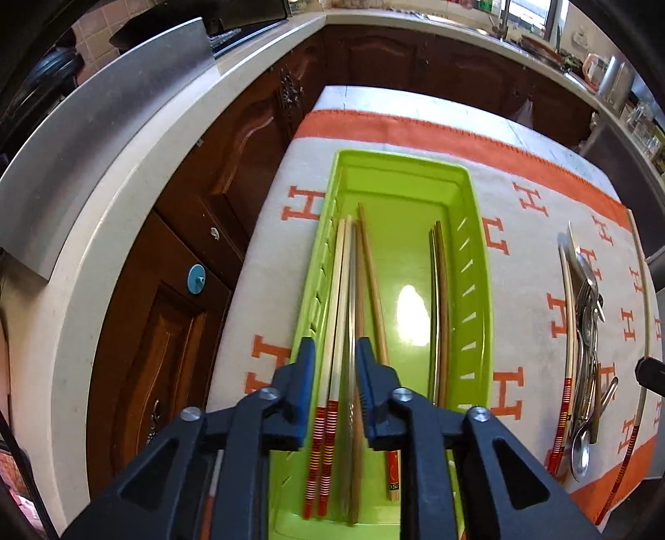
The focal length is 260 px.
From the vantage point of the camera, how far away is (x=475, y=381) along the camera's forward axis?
0.13 meters

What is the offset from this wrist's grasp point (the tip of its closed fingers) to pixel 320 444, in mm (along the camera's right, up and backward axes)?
(-7, -75, -15)

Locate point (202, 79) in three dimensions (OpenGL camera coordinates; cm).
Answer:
(-16.1, 25.4, -21.5)

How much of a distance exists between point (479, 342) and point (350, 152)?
0.18 metres

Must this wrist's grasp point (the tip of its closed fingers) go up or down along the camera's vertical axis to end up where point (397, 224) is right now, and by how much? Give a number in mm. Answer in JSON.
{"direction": "up", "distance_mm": 84}

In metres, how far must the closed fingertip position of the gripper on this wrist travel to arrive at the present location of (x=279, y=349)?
0.06

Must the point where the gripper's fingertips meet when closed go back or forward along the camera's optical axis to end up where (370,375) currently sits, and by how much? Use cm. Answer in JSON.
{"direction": "back", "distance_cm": 4.0}

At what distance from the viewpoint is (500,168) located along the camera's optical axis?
25.3 cm

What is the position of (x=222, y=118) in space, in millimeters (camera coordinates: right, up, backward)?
(-139, 207, -257)

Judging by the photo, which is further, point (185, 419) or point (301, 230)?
point (301, 230)

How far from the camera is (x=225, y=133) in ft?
0.92

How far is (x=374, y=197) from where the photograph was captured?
22.9cm

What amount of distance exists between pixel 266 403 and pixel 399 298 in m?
0.14

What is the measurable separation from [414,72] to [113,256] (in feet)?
3.16

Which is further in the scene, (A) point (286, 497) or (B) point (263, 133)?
(B) point (263, 133)

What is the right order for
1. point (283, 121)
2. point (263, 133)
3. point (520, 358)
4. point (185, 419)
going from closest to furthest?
point (185, 419)
point (520, 358)
point (263, 133)
point (283, 121)

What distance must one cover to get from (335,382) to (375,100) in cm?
39.7

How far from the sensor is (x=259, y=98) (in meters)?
0.34

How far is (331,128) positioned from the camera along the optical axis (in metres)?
0.29

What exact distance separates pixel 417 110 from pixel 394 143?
12.0 cm

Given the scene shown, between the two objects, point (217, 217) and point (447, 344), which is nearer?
point (447, 344)

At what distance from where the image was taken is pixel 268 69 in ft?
1.04

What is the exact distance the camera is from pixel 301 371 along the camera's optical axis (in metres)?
0.10

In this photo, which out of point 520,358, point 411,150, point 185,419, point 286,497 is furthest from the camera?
point 411,150

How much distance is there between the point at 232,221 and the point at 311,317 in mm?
271

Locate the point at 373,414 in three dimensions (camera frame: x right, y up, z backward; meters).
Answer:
(0.014, -0.043, -0.074)

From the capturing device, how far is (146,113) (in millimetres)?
170
